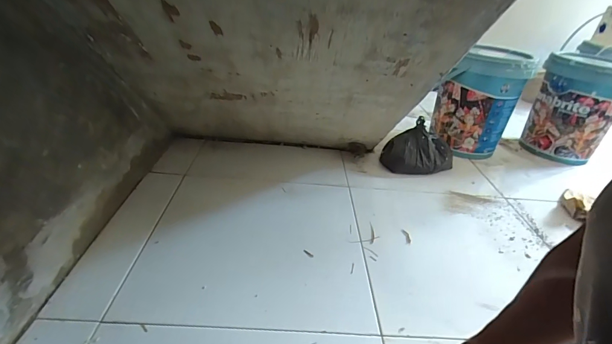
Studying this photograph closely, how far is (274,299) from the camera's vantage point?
674 millimetres

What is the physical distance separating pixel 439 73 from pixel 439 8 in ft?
0.69

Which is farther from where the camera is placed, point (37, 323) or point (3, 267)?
point (37, 323)

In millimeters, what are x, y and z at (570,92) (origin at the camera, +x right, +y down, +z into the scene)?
(1039, -312, 1330)

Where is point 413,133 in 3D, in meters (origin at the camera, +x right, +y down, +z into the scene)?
(0.391, -0.141, 1.226)

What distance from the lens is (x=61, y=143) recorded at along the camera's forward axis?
2.084ft

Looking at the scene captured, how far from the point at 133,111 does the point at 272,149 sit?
50.3 cm

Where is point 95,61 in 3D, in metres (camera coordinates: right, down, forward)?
(-0.446, -0.233, 0.715)

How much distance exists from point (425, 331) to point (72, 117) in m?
0.79

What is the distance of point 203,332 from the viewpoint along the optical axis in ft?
1.95

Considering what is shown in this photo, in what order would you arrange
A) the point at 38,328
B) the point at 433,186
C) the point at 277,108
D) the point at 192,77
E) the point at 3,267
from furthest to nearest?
the point at 433,186, the point at 277,108, the point at 192,77, the point at 38,328, the point at 3,267

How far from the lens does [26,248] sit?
0.56m

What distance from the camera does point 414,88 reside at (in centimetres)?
77.1

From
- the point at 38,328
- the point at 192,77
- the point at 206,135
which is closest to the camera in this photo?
the point at 38,328

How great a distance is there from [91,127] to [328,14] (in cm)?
54.8

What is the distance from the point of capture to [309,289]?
70.4 centimetres

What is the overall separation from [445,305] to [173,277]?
554mm

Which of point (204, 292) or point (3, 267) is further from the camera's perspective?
point (204, 292)

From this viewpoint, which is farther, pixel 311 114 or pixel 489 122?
pixel 489 122

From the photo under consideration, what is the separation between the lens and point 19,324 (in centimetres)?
56.2

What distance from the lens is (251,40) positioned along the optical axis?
0.62 metres

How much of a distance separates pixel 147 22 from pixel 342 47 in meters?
0.35

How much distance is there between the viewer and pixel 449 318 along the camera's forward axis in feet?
2.19
